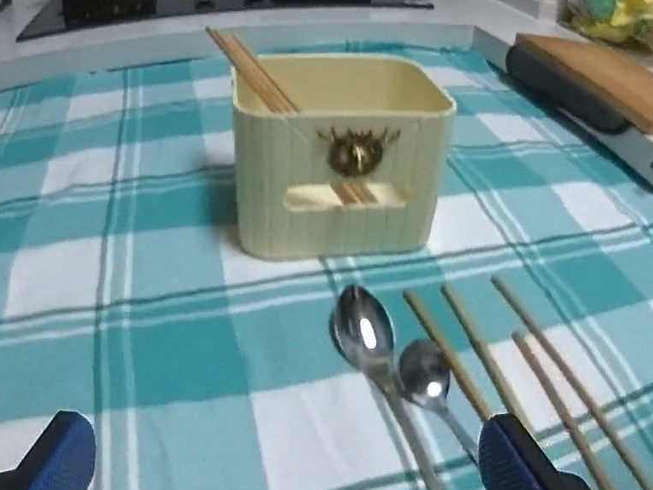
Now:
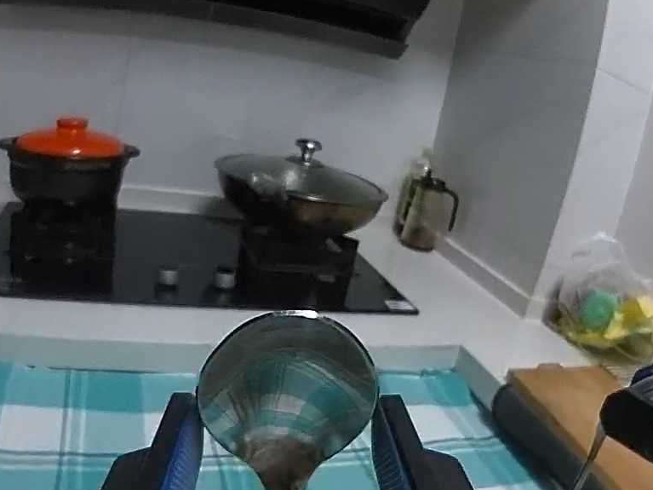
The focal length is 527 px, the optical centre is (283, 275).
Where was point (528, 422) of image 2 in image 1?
[540, 71]
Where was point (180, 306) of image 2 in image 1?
[219, 11]
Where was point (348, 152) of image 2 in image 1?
out of view
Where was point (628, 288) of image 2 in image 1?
out of view
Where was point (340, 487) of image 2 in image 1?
hidden
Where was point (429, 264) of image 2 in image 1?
out of view
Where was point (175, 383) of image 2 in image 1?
[219, 63]
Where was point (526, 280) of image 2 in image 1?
out of view
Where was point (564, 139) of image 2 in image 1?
out of view
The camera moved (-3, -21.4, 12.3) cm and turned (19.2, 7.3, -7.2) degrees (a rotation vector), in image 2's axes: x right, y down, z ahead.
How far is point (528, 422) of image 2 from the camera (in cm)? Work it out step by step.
Match in image 1: (540, 71)
Lens distortion: too large to triangulate
Depth by eye: about 62.8 cm
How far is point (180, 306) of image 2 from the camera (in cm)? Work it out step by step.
Match in image 1: (219, 11)
Lens distortion: too large to triangulate
Depth by eye: about 75.0 cm
